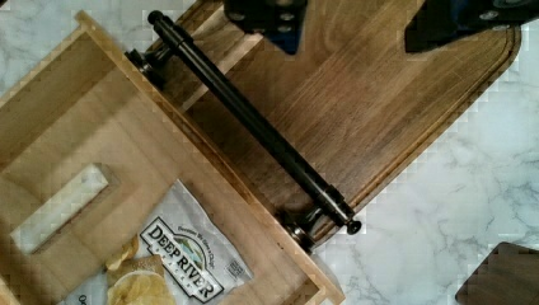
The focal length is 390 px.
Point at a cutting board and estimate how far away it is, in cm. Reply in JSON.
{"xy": [368, 108], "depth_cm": 45.2}
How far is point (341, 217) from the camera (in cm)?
37.3
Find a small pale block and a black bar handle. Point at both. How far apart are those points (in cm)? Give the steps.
Small pale block: at (60, 206), depth ≈ 41.0 cm
Black bar handle: at (254, 127), depth ≈ 38.8 cm
Gap across the image ≈ 21.9 cm
Depth gap = 41.0 − 38.8 = 2.2 cm
Distance = √(gap across the image² + depth gap²) = √(21.9² + 2.2²) = 22.0 cm
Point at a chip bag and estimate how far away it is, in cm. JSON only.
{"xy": [174, 258], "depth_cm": 40.4}
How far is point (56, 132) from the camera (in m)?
0.459
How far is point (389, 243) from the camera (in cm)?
44.1
